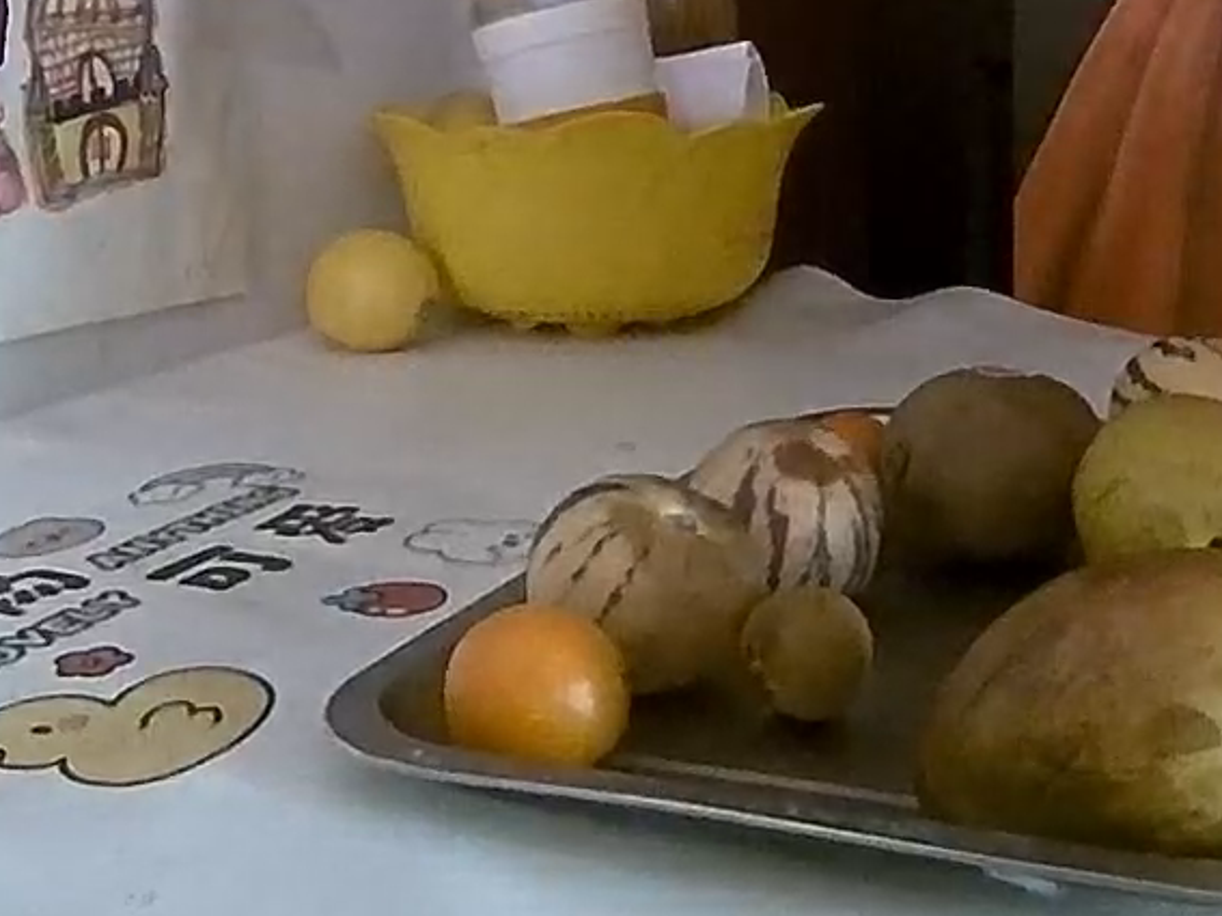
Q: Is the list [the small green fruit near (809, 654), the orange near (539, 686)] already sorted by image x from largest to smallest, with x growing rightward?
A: Yes.
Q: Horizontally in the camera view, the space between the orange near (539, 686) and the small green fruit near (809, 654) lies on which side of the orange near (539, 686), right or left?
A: Right.
